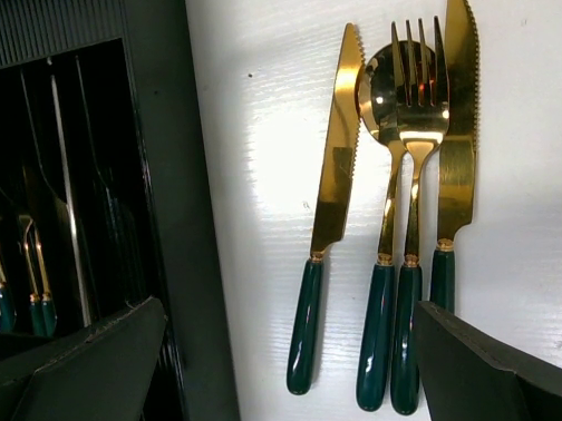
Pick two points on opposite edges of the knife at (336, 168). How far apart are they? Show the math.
True size: about 18.9 cm
Endpoints: (299, 395), (358, 41)
Size in the image = sqrt((358 - 299)^2 + (395 - 41)^2) = 359 px
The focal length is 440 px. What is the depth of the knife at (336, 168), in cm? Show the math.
Depth = focal length * true size / size in the image = 440 * 18.9 / 359 = 23.2 cm
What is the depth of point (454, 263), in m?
0.21
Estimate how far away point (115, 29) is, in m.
0.25
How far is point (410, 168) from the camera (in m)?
0.21
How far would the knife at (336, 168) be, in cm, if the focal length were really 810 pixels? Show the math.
Depth = focal length * true size / size in the image = 810 * 18.9 / 359 = 42.6 cm
